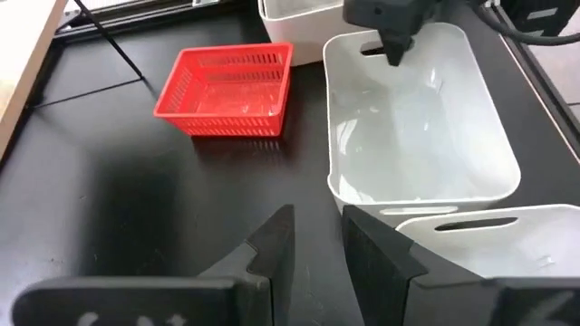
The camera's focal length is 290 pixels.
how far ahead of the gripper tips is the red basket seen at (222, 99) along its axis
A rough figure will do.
31cm
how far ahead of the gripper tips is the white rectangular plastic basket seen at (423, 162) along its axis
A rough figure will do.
19cm
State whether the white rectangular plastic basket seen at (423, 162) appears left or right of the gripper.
right
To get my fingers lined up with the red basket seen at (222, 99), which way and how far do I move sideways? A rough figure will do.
left by 11cm
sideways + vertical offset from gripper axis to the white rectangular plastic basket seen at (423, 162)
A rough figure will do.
right by 13cm, down by 5cm
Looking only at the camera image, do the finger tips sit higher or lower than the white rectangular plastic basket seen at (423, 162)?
lower
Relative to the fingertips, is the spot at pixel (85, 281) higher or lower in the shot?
lower
